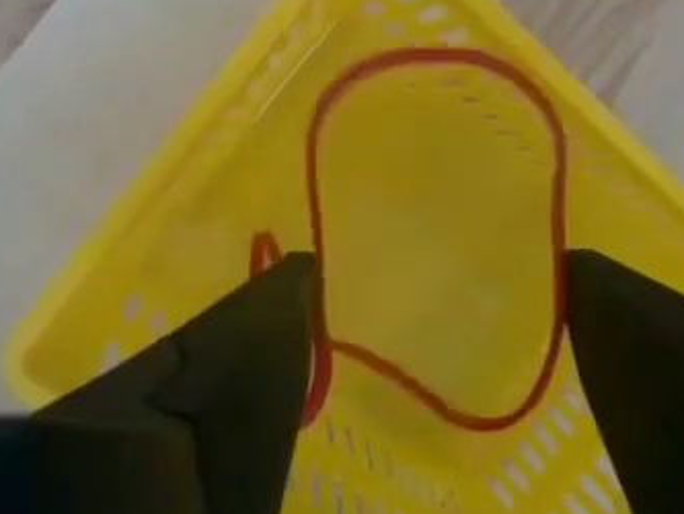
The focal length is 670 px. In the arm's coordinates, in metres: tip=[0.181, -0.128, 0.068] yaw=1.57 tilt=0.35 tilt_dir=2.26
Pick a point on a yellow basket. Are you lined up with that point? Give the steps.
Yellow basket: pixel (438, 225)
Where the gripper would land: (346, 195)
Gap right in the image ≈ 0.027 m
Gap up in the image ≈ -0.010 m
Image right, in the arm's axes = (cos(yaw), sin(yaw)) = (cos(1.57), sin(1.57)) = (0.001, 1.000)
Image up, in the arm's axes = (-sin(yaw), cos(yaw)) = (-1.000, 0.001)
Move = gap right * image right + gap up * image up = 0.027 * (0.001, 1.000) + (-0.010) * (-1.000, 0.001) = (0.010, 0.027) m
New position = tip + move = (0.181, -0.128) + (0.010, 0.027) = (0.191, -0.101) m
Length of the move = sqrt(0.010^2 + 0.027^2) = 0.029 m
Lined up (within 0.02 m)? 0.029 >= 0.02, so no
